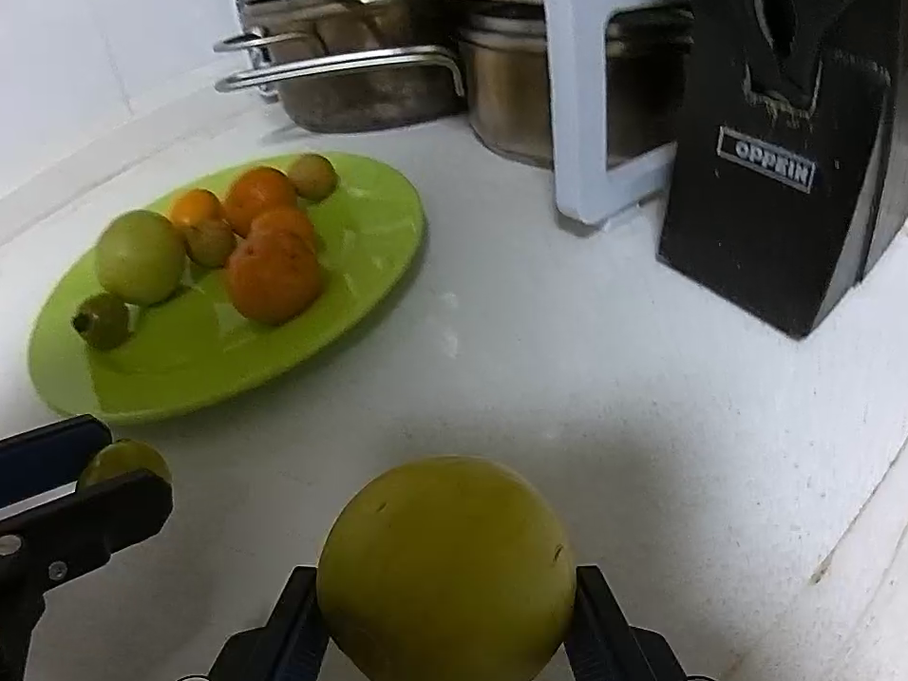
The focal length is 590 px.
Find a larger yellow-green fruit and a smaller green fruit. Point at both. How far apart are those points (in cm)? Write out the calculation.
Larger yellow-green fruit: at (444, 576), depth: about 9.2 cm
Smaller green fruit: at (102, 319), depth: about 24.7 cm
Offset in the image plane: about 18.2 cm
Depth offset = 24.7 - 9.2 = 15.5 cm
Straight-line distance = sqrt(offset in the image plane^2 + depth offset^2) = sqrt(18.2^2 + 15.5^2) = 23.9 cm
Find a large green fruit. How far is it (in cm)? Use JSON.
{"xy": [139, 255], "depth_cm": 25.1}
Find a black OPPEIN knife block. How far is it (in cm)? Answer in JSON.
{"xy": [787, 203], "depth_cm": 18.4}
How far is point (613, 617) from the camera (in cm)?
9.5
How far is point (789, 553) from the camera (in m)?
0.158
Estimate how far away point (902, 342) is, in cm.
20.5
